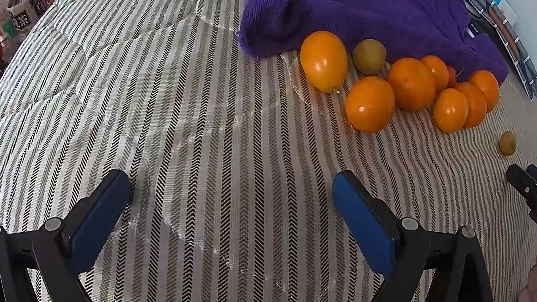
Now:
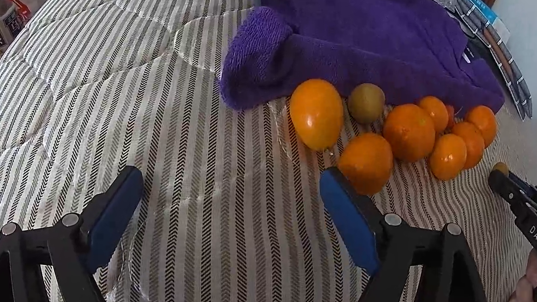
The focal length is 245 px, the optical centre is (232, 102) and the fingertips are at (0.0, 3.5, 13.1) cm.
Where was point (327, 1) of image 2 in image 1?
out of view
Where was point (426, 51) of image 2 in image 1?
[429, 24]
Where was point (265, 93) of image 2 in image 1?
[278, 45]
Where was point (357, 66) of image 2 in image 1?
[360, 25]
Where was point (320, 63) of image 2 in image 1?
[326, 21]
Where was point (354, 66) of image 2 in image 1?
[357, 25]
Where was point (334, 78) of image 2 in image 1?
[340, 34]
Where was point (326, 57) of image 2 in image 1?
[332, 17]
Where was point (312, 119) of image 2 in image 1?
[319, 64]
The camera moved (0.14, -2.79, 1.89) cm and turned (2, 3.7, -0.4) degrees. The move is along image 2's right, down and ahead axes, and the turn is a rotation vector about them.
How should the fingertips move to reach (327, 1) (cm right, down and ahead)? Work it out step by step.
Match in image 1: out of view, so can't triangulate
Depth ≈ 23.9 cm
Right of the camera ≈ 10.5 cm
Down from the camera ≈ -11.2 cm
Offset = (right, down, depth) - fingertips = (10.5, -11.2, 23.9) - (0.0, 3.5, 13.1) = (10.5, -14.7, 10.8) cm
Would closing now pinch that exact spot? no
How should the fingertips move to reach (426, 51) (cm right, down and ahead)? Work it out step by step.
Match in image 1: (429, 24)
Lens distortion: too large to triangulate
Depth ≈ 22.1 cm
Right of the camera ≈ 23.3 cm
Down from the camera ≈ -6.2 cm
Offset = (right, down, depth) - fingertips = (23.3, -6.2, 22.1) - (0.0, 3.5, 13.1) = (23.3, -9.7, 9.0) cm
Would closing now pinch that exact spot? no
